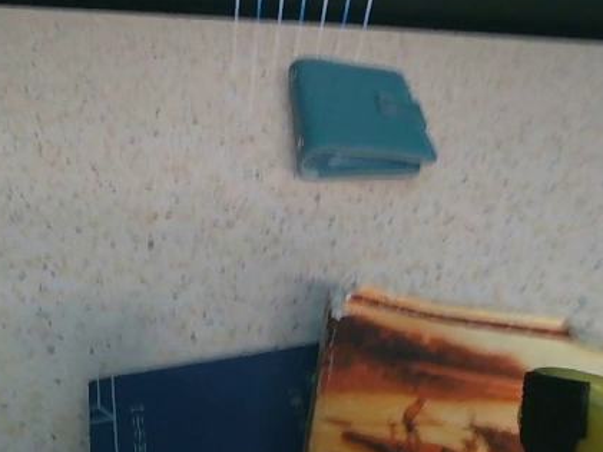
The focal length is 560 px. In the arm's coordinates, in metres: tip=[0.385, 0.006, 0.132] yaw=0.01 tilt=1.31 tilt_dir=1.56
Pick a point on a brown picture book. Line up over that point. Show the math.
Brown picture book: at (423, 421)
Where the gripper would land: below the picture
Gap right in the picture ≈ 0.066 m
Gap up in the picture ≈ 0.041 m
Picture right, in the arm's axes = (cos(yaw), sin(yaw)) = (cos(0.01), sin(0.01)) = (1.000, 0.010)
Picture up, in the arm's axes = (-sin(yaw), cos(yaw)) = (-0.010, 1.000)
Move = gap right * picture right + gap up * picture up = 0.066 * (1.000, 0.010) + 0.041 * (-0.010, 1.000) = (0.066, 0.042) m
Target = tip + move = (0.385, 0.006) + (0.066, 0.042) = (0.451, 0.048) m
Distance to move = sqrt(0.066^2 + 0.042^2) = 0.078 m
Lined up before the move (within 0.02 m)? 0.078 >= 0.02, so no
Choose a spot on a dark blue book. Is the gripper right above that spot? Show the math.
Dark blue book: at (194, 449)
Where the gripper would land: below the picture
Gap right in the picture ≈ -0.011 m
Gap up in the picture ≈ 0.038 m
Picture right, in the arm's axes = (cos(yaw), sin(yaw)) = (cos(0.01), sin(0.01)) = (1.000, 0.010)
Picture up, in the arm's axes = (-sin(yaw), cos(yaw)) = (-0.010, 1.000)
Move = gap right * picture right + gap up * picture up = -0.011 * (1.000, 0.010) + 0.038 * (-0.010, 1.000) = (-0.011, 0.038) m
Target = tip + move = (0.385, 0.006) + (-0.011, 0.038) = (0.374, 0.044) m
Distance to move = sqrt((-0.011)^2 + 0.038^2) = 0.040 m
Lined up (within 0.02 m)? 0.040 >= 0.02, so no
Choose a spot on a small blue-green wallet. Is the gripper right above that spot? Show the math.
Small blue-green wallet: at (358, 120)
Where the gripper would land: below the picture
Gap right in the picture ≈ 0.073 m
Gap up in the picture ≈ 0.226 m
Picture right, in the arm's axes = (cos(yaw), sin(yaw)) = (cos(0.01), sin(0.01)) = (1.000, 0.010)
Picture up, in the arm's axes = (-sin(yaw), cos(yaw)) = (-0.010, 1.000)
Move = gap right * picture right + gap up * picture up = 0.073 * (1.000, 0.010) + 0.226 * (-0.010, 1.000) = (0.071, 0.227) m
Target = tip + move = (0.385, 0.006) + (0.071, 0.227) = (0.456, 0.233) m
Distance to move = sqrt(0.071^2 + 0.227^2) = 0.238 m
Lined up (within 0.02 m)? 0.238 >= 0.02, so no
